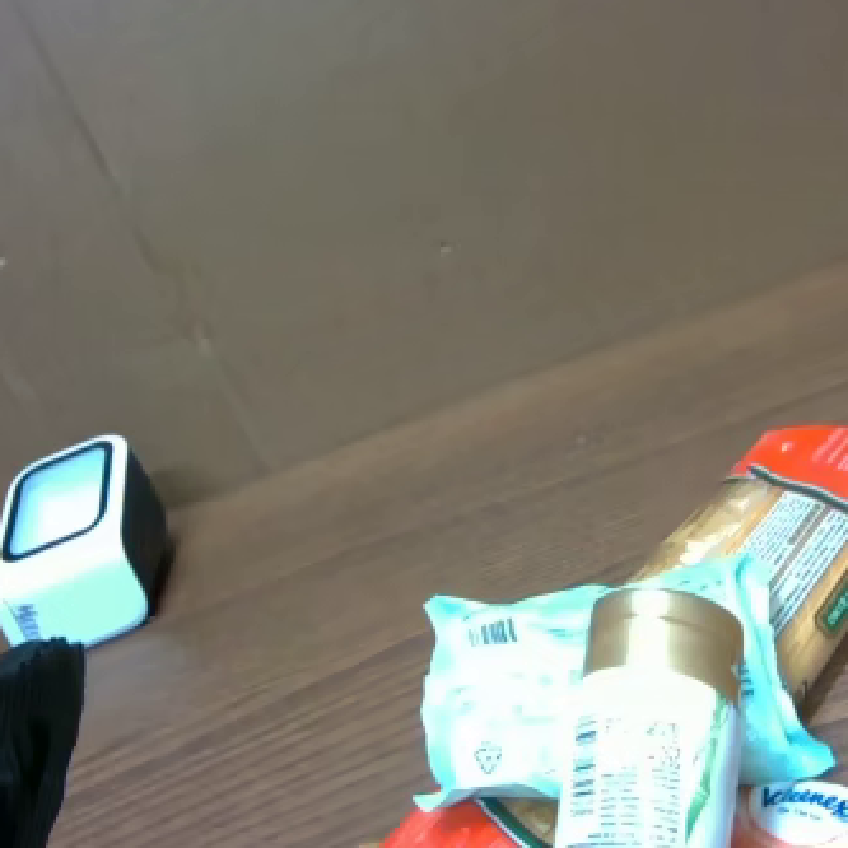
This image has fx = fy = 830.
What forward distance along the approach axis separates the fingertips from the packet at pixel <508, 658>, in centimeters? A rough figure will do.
15

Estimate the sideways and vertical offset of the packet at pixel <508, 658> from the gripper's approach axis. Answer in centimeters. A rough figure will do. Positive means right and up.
(1, -14)

